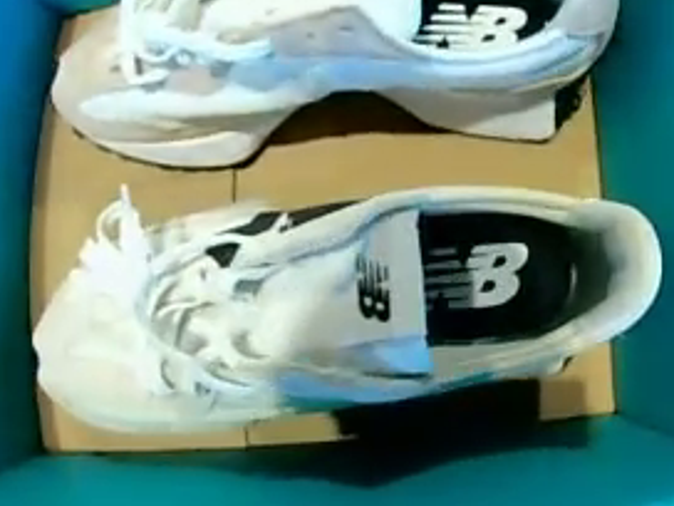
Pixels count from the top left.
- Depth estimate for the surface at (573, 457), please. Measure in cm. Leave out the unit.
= 19.0
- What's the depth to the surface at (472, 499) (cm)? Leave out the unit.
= 16.2
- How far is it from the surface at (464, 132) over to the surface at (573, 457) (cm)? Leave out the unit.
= 17.9
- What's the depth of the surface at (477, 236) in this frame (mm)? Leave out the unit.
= 229
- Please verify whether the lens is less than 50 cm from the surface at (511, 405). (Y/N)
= Y
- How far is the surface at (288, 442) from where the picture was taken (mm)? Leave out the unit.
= 271
